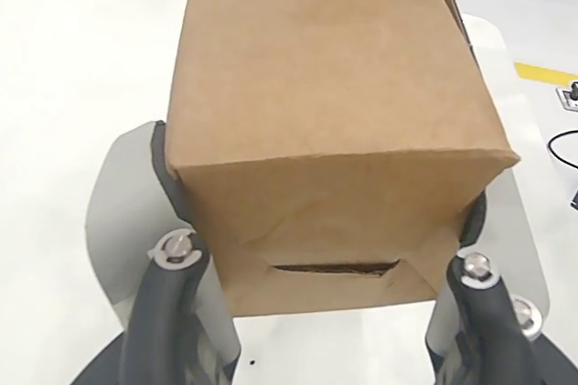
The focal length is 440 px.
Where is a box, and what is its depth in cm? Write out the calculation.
Pixel: (335, 133)
Endpoints: (166, 142), (505, 137)
Size in pixels = sqrt((505 - 166)^2 + (142 - 137)^2) = 339 px
True size: about 7.4 cm
Distance = focal length * true size / size in pixels = 440 * 7.4 / 339 = 9.6 cm
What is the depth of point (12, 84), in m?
0.371
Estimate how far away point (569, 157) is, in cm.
140.1
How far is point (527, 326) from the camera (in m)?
0.079
